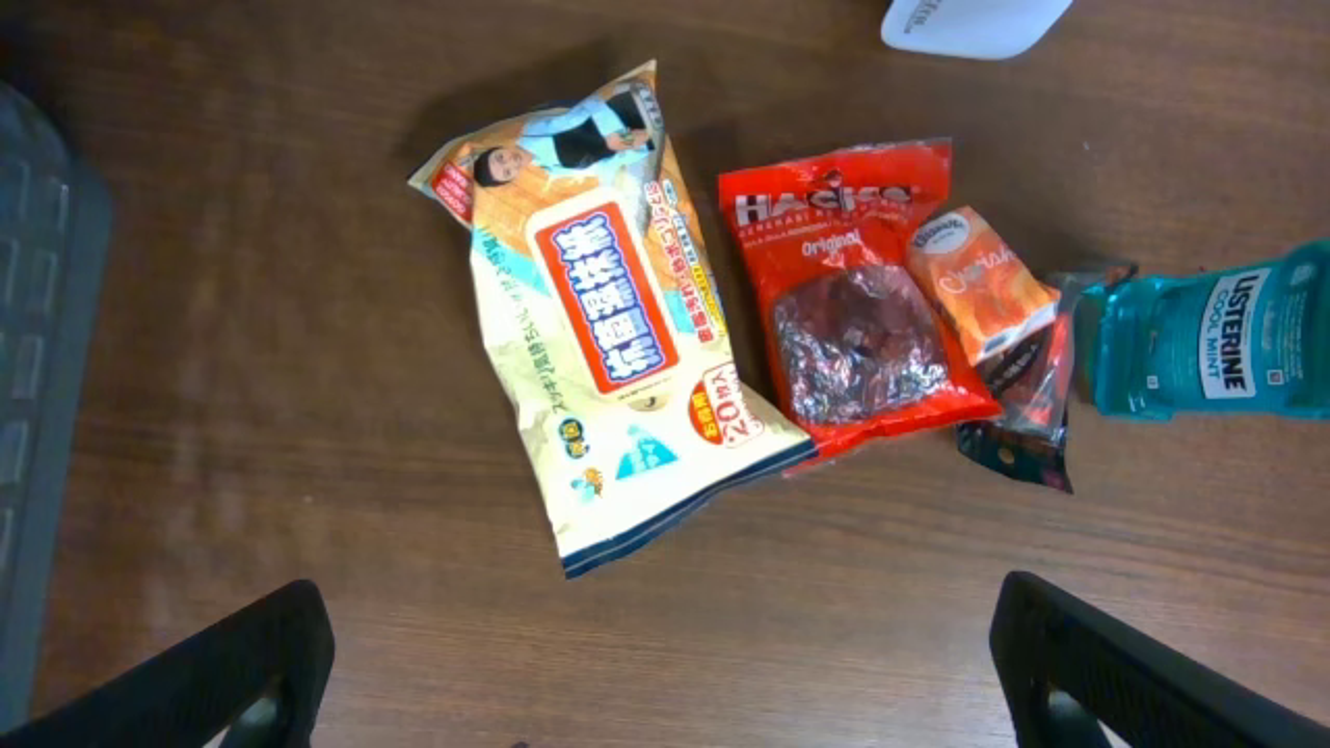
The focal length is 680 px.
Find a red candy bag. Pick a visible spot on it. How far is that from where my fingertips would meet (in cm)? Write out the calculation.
Where the fingertips would meet: at (659, 613), depth ≈ 9.5 cm
Red candy bag: at (828, 210), depth ≈ 33.5 cm
Forward = object depth - fingertip depth = 33.5 - 9.5 = 24.0 cm
Right of the fingertips ≈ 8.1 cm
Down from the fingertips ≈ -11.5 cm
Straight-line distance = √(forward² + right² + down²) = √(24.0² + 8.1² + (-11.5)²) = 27.8 cm
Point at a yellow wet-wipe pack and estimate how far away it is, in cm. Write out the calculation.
Pixel: (649, 429)
Edges: (532, 113), (689, 511)
Apparent size = √((689 - 532)² + (511 - 113)²) = 428 px
Real size ≈ 20.3 cm
Depth = focal length × real size / apparent size = 680 × 20.3 / 428 = 32.3 cm
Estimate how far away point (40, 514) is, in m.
0.308
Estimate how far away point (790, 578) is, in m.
0.357
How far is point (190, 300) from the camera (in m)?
0.337
